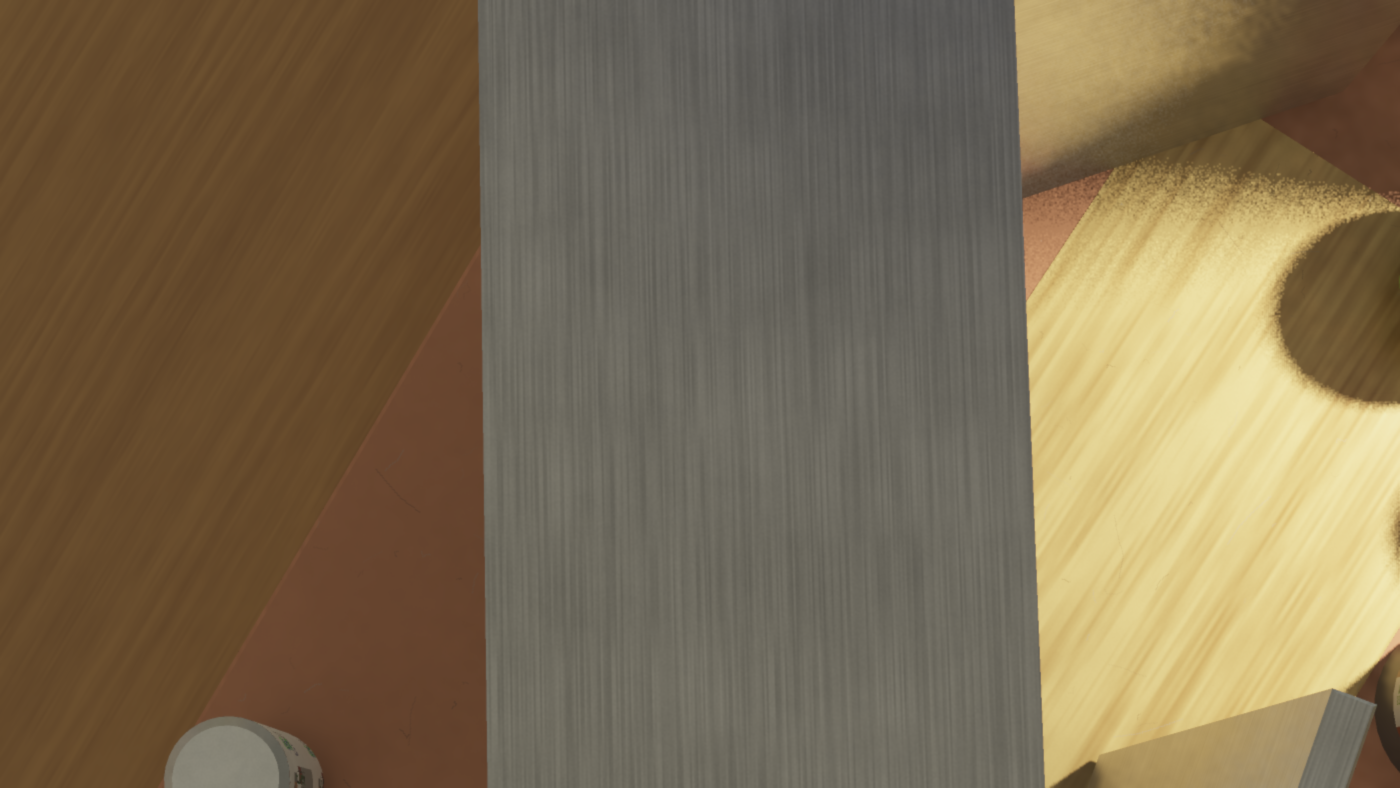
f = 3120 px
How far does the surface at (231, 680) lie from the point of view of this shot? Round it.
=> 145 cm
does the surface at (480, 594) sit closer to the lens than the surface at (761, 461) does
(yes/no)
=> no
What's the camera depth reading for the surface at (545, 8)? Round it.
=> 95 cm
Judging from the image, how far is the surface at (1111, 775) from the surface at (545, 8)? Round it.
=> 55 cm
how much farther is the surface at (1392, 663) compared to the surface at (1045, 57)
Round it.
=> 24 cm
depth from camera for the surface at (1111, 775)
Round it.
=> 137 cm
